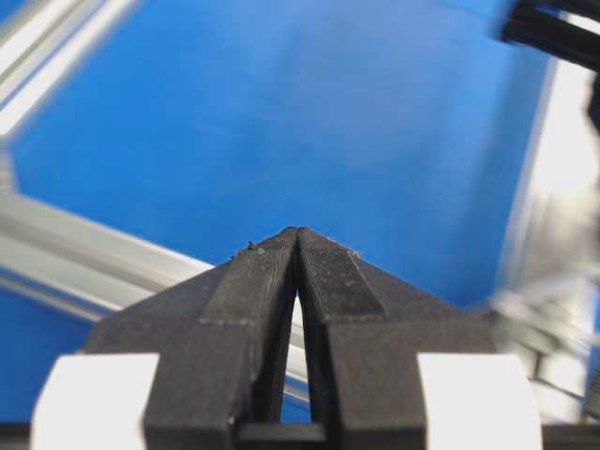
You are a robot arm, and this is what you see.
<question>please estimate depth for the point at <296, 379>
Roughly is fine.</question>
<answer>0.20 m</answer>
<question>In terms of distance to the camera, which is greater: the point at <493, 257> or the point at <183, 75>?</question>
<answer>The point at <183, 75></answer>
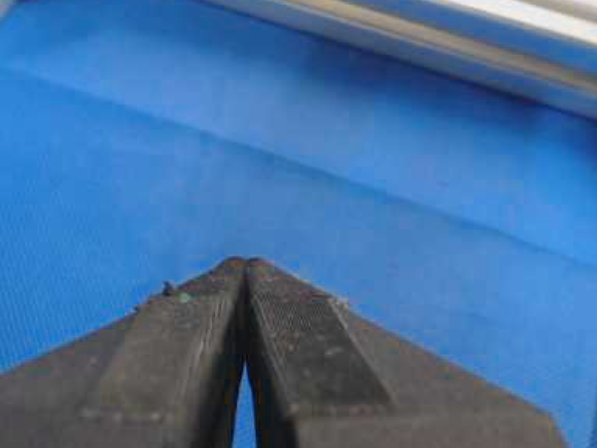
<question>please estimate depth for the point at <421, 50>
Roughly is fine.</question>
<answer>0.33 m</answer>
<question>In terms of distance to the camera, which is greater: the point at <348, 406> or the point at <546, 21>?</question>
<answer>The point at <546, 21></answer>
